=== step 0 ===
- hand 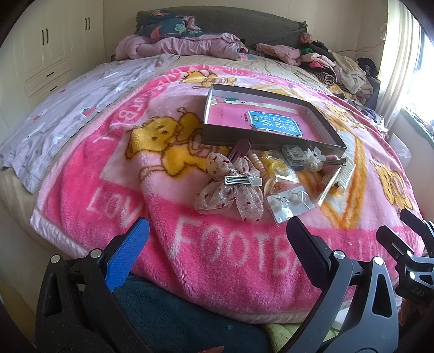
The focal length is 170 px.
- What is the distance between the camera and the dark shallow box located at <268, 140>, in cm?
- 27 centimeters
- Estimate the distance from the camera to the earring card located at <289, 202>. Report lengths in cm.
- 21 centimeters
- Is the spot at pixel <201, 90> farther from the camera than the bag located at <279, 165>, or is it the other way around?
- the spot at pixel <201, 90>
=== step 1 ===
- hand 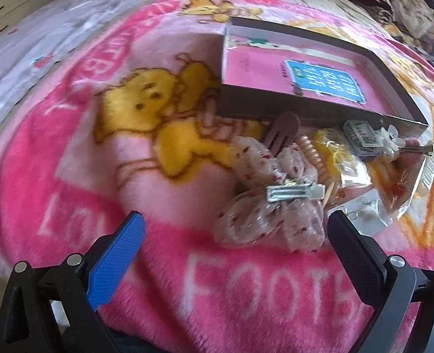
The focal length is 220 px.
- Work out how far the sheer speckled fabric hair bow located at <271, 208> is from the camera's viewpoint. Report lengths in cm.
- 15 centimeters
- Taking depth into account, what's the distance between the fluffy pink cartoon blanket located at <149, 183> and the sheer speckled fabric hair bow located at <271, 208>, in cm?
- 10 centimeters
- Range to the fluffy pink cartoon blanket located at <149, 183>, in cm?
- 17 centimeters
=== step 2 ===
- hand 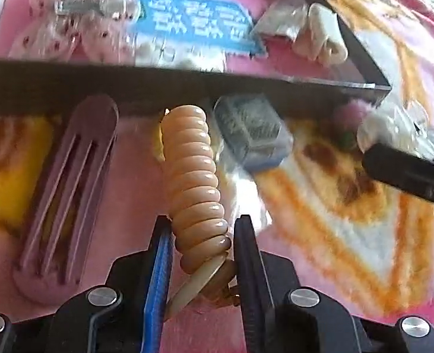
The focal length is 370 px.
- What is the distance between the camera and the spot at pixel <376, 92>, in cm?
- 26 centimeters
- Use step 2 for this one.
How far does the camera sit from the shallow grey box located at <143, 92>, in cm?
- 19 centimeters
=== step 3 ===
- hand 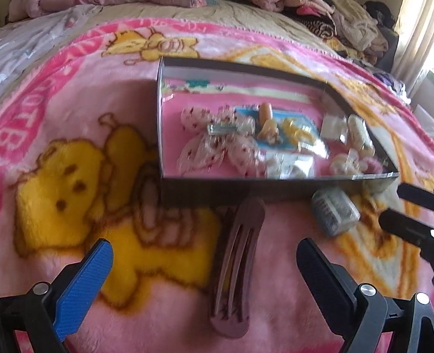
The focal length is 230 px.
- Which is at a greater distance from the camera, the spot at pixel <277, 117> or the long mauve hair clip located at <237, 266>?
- the spot at pixel <277, 117>
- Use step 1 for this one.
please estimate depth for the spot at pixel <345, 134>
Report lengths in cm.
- 21 centimeters
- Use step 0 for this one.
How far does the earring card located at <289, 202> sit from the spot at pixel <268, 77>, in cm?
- 73 centimeters
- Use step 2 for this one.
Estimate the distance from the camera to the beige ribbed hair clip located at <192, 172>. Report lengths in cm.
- 12 centimeters
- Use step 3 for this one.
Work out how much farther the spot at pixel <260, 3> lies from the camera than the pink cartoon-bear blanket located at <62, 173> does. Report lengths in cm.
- 104 centimeters
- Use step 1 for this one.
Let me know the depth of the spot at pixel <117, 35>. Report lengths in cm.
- 33 centimeters
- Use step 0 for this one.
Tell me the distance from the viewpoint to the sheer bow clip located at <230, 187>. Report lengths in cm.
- 20 centimeters
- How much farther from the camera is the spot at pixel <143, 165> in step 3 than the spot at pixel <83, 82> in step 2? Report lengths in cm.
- 3 centimeters
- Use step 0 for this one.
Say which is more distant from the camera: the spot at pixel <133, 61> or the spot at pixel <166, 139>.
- the spot at pixel <133, 61>
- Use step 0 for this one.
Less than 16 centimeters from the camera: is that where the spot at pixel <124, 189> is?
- no
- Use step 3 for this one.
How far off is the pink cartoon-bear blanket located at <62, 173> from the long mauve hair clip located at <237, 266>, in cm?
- 18 centimeters
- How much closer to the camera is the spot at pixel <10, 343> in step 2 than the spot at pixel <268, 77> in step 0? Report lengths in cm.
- 64 centimeters
